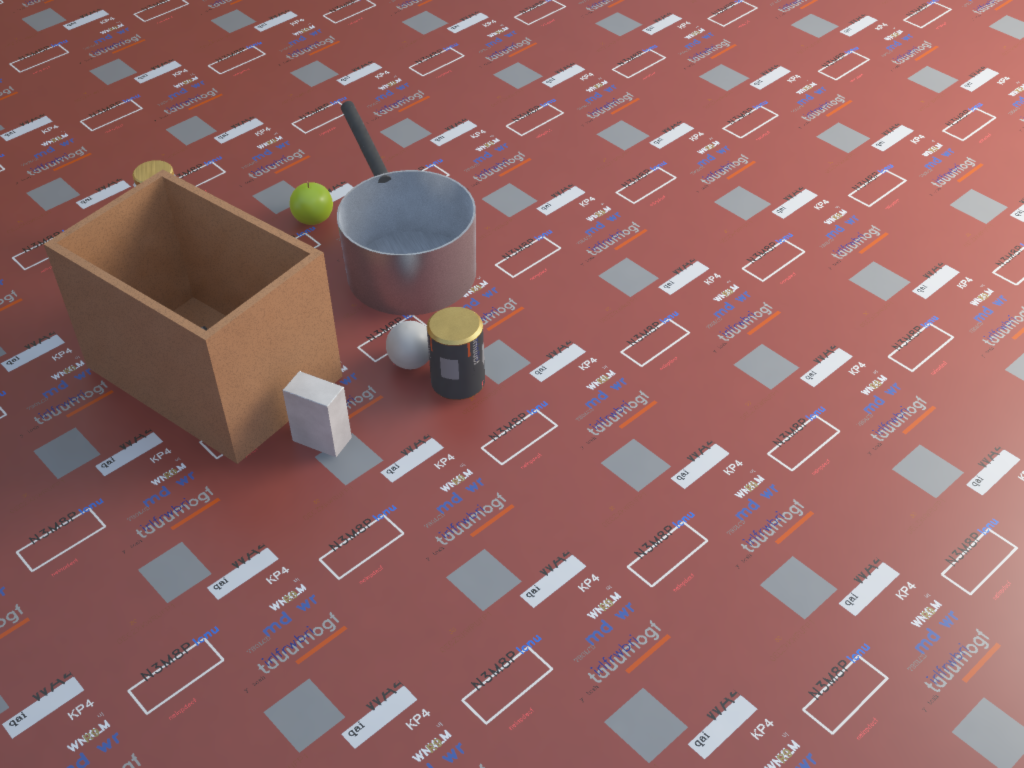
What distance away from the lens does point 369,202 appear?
6.202 ft

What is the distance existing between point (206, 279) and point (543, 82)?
78.2cm

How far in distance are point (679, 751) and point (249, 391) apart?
0.681 metres

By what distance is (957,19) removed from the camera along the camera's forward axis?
2395 millimetres

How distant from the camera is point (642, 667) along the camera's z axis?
140.6cm

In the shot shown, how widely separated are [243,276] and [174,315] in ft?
0.764

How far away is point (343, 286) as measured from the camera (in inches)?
73.71

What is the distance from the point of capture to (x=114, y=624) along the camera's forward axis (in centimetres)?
145.6

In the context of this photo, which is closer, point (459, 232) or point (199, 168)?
point (459, 232)

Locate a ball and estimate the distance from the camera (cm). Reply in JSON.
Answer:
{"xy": [408, 345], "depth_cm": 169.9}

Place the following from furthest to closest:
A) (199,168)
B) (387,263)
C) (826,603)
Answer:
1. (199,168)
2. (387,263)
3. (826,603)

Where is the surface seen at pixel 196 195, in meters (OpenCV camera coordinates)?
(-0.420, -0.251, 1.674)

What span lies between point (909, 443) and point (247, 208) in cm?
107.3

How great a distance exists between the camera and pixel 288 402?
5.245ft

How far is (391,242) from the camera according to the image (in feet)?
6.357

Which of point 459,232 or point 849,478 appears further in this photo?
point 459,232

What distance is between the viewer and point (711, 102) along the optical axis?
220.6 cm

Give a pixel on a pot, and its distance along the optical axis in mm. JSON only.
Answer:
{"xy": [406, 228], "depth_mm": 1951}

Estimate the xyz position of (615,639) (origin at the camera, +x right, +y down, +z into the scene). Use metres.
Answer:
(0.118, 0.291, 1.433)
